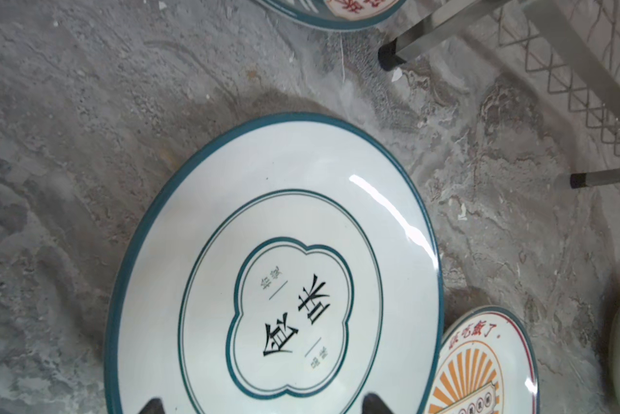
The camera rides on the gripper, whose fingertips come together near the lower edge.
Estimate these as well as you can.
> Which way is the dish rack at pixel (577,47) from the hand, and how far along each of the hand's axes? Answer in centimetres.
16.5 centimeters to the right; 9.0 centimeters up; 13.1 centimeters forward
